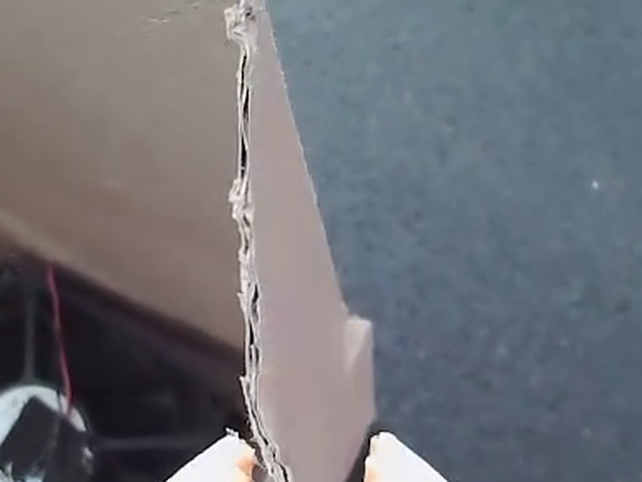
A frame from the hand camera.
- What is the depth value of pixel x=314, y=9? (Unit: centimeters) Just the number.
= 36.5
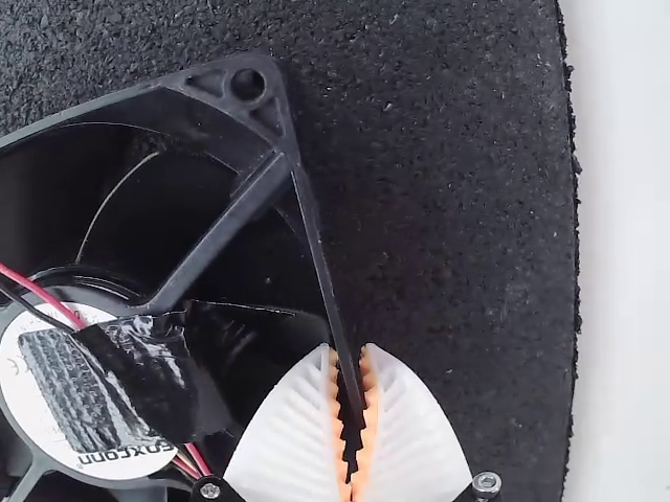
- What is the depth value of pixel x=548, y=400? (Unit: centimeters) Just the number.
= 14.6
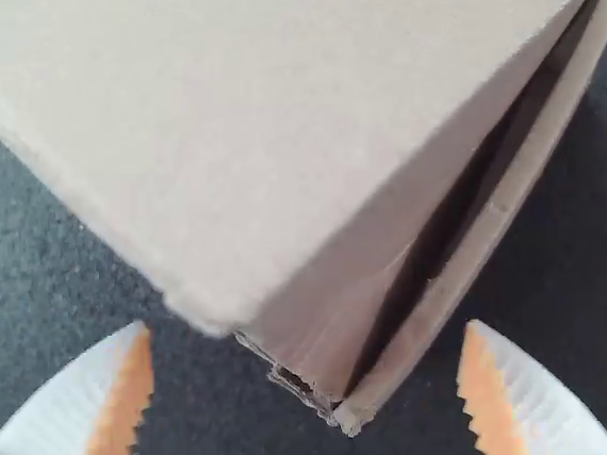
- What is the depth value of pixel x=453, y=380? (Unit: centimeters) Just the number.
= 19.6
